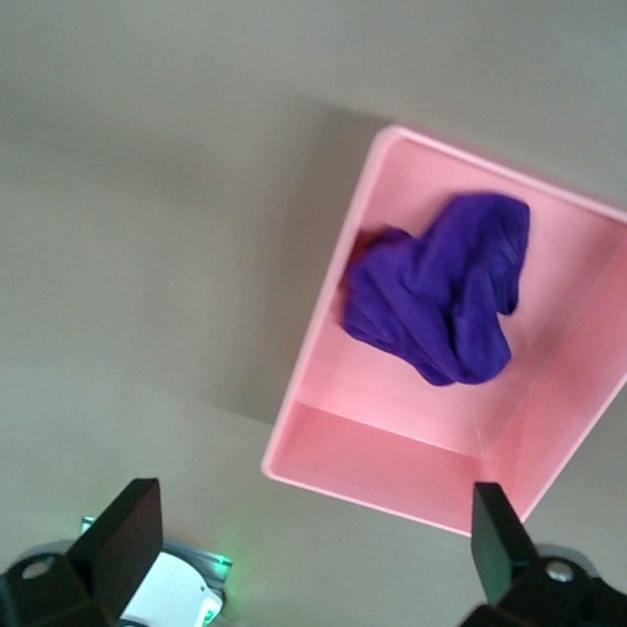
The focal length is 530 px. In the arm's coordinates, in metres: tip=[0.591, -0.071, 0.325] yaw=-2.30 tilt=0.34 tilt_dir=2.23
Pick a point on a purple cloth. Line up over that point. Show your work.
Purple cloth: pixel (444, 286)
Spot straight below the gripper: (364, 205)
Offset right in the image: about 0.069 m
Offset up in the image: about -0.062 m
Image right, in the arm's axes = (cos(yaw), sin(yaw)) = (cos(-2.30), sin(-2.30)) = (-0.666, -0.746)
Image up, in the arm's axes = (-sin(yaw), cos(yaw)) = (0.746, -0.666)
Move = offset right * image right + offset up * image up = 0.069 * (-0.666, -0.746) + (-0.062) * (0.746, -0.666) = (-0.092, -0.010) m
Target = tip + move = (0.591, -0.071) + (-0.092, -0.010) = (0.499, -0.081) m
Length of the move = sqrt((-0.092)^2 + (-0.010)^2) = 0.093 m
Already lined up (within 0.02 m)? 0.093 >= 0.02, so no
